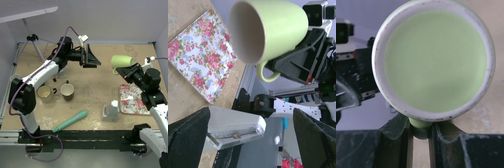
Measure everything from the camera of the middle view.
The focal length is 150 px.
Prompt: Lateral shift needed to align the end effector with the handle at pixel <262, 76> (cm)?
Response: Right by 1.3 cm

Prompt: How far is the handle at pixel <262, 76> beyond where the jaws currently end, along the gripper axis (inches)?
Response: 3.1 in

